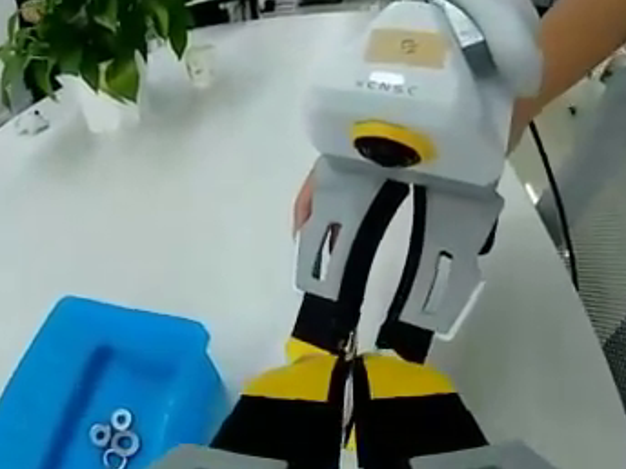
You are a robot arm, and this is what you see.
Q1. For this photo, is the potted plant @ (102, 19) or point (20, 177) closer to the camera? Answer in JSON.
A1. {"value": "potted plant @ (102, 19)"}

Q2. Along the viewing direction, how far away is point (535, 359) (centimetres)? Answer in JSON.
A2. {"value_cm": 21.1}

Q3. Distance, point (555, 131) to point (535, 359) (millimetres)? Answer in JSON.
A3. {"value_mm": 2342}

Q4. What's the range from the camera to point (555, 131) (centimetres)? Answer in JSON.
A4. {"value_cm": 198.3}

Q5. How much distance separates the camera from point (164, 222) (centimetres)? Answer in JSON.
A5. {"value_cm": 37.7}

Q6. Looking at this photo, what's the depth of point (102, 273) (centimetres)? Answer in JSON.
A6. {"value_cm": 32.2}

